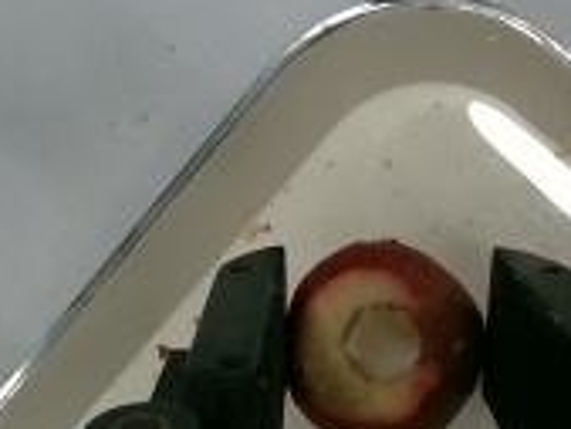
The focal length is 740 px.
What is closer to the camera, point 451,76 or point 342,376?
point 342,376

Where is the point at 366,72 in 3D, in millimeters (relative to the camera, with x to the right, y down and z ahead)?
(14, -23, 123)

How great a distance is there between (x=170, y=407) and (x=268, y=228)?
63mm

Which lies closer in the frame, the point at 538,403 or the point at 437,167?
the point at 538,403

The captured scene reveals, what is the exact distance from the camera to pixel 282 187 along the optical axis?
131 millimetres

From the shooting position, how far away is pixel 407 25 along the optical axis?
0.11 metres

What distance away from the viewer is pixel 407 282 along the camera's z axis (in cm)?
8.3

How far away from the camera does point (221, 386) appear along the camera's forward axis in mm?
71

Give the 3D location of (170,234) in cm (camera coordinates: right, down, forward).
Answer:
(-1.9, 0.4, 12.3)

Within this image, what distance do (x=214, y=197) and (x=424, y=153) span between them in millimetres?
36

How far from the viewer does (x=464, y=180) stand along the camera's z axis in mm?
122

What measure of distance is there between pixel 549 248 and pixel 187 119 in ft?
0.23

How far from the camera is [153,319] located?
135 mm

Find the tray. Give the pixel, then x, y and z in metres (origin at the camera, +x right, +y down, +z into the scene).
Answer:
[167, 234], at (-0.019, 0.004, 0.123)

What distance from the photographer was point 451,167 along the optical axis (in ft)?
0.40

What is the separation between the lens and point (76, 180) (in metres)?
0.15

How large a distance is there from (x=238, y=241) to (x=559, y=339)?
70mm

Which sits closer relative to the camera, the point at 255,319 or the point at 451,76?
the point at 255,319
